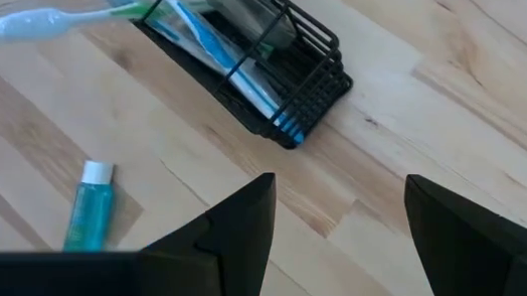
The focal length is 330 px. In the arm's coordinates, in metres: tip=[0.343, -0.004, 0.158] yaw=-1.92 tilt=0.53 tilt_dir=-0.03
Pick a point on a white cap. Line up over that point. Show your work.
White cap: pixel (99, 170)
Going straight down, the gripper lands at: (358, 182)
Error right in the picture ≈ -0.233 m
Error up in the picture ≈ 0.008 m
Picture right, in the arm's axes = (cos(yaw), sin(yaw)) = (cos(-1.92), sin(-1.92)) = (-0.342, -0.940)
Picture up, in the arm's axes = (-sin(yaw), cos(yaw)) = (0.940, -0.342)
Move = error right × picture right + error up × picture up = -0.233 × (-0.342, -0.940) + 0.008 × (0.940, -0.342) = (0.087, 0.216) m
Goal = tip + move = (0.343, -0.004) + (0.087, 0.216) = (0.430, 0.212) m
Length of the move = √(0.087² + 0.216²) = 0.233 m
Lined up to begin with (within 0.02 m)? 0.233 ≥ 0.02, so no
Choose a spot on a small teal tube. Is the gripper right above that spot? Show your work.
Small teal tube: pixel (84, 240)
Going straight down, the gripper lands at: (358, 182)
Error right in the picture ≈ -0.242 m
Error up in the picture ≈ -0.053 m
Picture right, in the arm's axes = (cos(yaw), sin(yaw)) = (cos(-1.92), sin(-1.92)) = (-0.342, -0.940)
Picture up, in the arm's axes = (-sin(yaw), cos(yaw)) = (0.940, -0.342)
Move = error right × picture right + error up × picture up = -0.242 × (-0.342, -0.940) + (-0.053) × (0.940, -0.342) = (0.033, 0.246) m
Goal = tip + move = (0.343, -0.004) + (0.033, 0.246) = (0.376, 0.242) m
Length of the move = √(0.033² + 0.246²) = 0.248 m
Lined up (within 0.02 m)? 0.248 ≥ 0.02, so no
